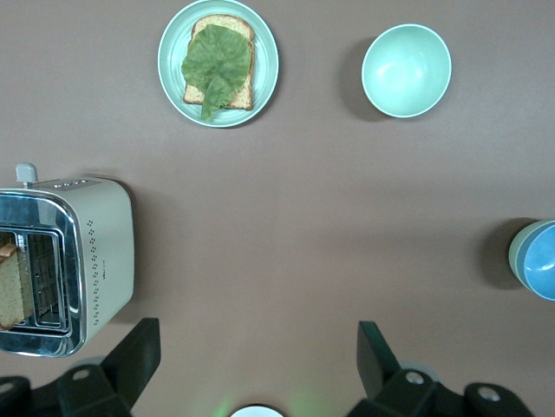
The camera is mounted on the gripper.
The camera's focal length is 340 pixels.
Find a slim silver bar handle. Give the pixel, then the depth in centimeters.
Slim silver bar handle not visible.
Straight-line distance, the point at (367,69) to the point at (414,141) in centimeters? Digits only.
15.0
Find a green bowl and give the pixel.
(408,71)
